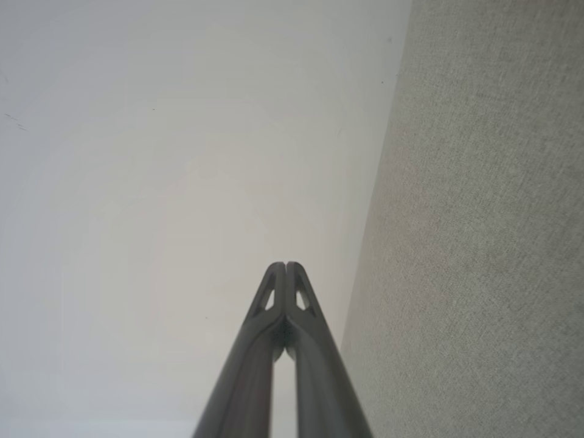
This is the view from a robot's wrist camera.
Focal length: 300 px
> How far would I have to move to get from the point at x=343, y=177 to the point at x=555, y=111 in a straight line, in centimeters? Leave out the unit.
49.2
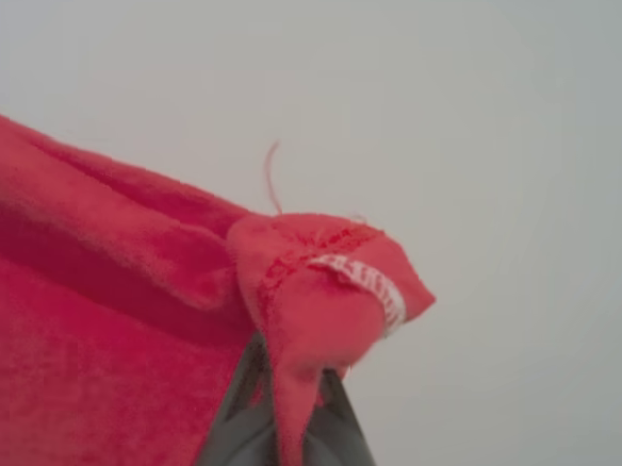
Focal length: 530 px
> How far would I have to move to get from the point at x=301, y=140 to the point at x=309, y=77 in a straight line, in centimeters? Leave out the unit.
4.5
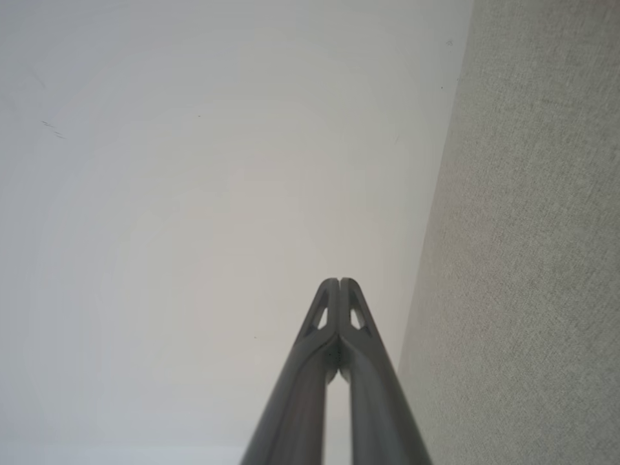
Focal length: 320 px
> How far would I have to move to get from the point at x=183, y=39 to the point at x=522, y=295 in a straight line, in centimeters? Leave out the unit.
58.2
